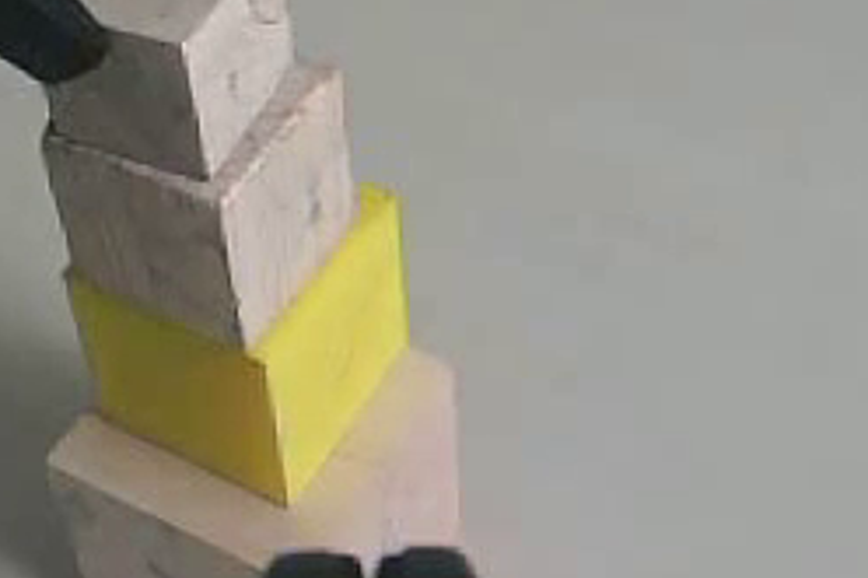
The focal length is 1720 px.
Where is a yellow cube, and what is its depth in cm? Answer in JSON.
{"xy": [257, 415], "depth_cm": 41.3}
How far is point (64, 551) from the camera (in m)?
0.536
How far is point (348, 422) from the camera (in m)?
0.451
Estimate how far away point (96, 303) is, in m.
0.419
